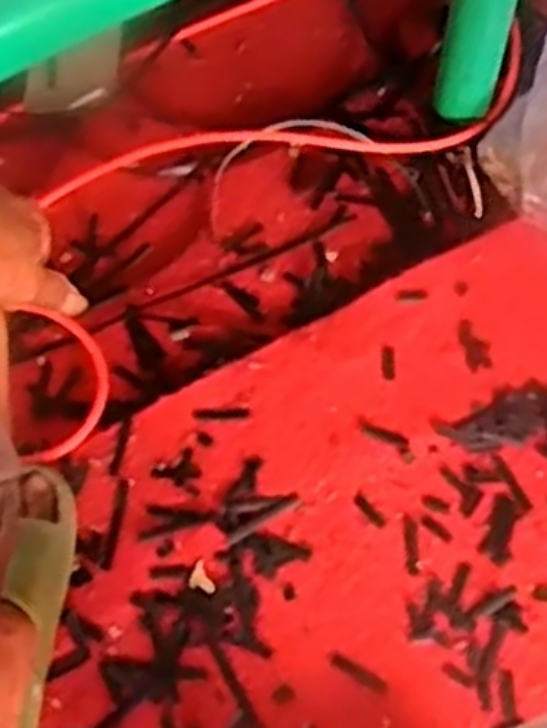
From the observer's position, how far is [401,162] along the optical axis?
1.08 meters

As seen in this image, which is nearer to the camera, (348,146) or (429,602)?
(429,602)

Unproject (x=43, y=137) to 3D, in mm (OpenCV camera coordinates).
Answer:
(-243, -238, 1084)

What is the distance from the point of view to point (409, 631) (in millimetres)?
886

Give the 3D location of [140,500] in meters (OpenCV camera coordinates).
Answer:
(-0.112, 0.111, 0.913)

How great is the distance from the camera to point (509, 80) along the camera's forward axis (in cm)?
111.3

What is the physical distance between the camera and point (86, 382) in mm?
968

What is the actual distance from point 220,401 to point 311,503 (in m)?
0.12

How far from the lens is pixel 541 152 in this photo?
101.7 centimetres

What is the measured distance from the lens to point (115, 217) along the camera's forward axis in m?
1.05

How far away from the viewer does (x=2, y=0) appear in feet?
1.73

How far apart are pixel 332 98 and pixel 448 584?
0.52 metres

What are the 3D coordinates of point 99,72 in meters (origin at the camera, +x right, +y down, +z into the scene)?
(-0.190, -0.317, 1.115)

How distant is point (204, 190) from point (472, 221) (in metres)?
0.27

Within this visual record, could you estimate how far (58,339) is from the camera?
39.01 inches

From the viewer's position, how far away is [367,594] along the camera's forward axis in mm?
895

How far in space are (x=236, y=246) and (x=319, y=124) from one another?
0.577 feet

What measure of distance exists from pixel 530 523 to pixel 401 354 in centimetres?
17.3

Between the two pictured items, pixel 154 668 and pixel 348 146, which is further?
pixel 348 146

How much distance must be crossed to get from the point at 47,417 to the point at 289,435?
213 mm
